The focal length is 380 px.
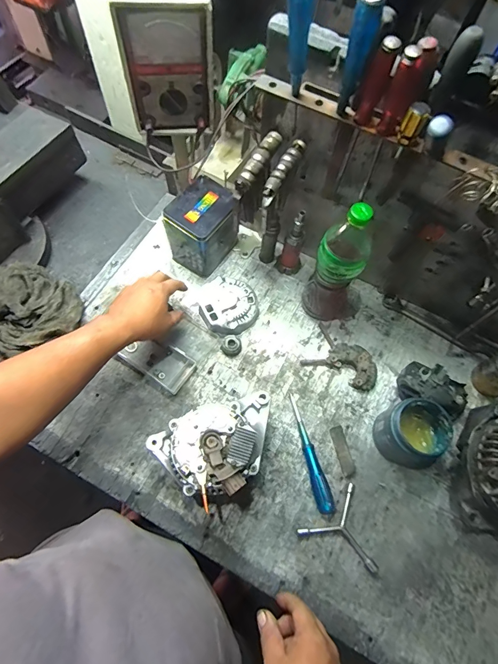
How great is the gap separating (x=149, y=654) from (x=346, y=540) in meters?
0.392

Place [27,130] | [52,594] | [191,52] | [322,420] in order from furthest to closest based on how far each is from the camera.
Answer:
1. [27,130]
2. [322,420]
3. [191,52]
4. [52,594]

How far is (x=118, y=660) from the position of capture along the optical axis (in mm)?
271

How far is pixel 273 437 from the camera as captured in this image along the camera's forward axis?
2.155 feet

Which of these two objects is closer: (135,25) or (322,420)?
(135,25)

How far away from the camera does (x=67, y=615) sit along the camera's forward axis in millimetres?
277

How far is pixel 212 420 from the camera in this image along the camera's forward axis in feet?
1.662

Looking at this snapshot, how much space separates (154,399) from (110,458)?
11.8 centimetres

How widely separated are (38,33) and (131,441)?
5.154 feet

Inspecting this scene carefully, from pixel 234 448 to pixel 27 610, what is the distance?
0.278m

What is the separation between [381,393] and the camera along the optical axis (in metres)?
0.700

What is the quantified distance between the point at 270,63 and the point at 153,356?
0.496m

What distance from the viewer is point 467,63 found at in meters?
0.387

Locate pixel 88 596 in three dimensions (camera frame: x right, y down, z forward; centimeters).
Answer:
(-12.9, 21.2, 30.2)

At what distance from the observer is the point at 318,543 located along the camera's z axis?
590 millimetres

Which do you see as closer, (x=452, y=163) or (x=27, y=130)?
(x=452, y=163)

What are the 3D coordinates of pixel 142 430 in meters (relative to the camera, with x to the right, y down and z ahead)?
(-0.183, 0.170, 0.646)

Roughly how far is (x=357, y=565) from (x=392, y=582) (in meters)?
0.058

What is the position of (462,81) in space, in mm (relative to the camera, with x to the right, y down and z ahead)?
(229, -270, 405)

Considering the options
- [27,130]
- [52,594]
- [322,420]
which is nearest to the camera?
[52,594]

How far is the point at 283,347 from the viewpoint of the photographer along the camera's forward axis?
2.380 feet

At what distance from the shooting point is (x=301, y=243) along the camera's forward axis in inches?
28.81

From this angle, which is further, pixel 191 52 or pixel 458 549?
pixel 458 549
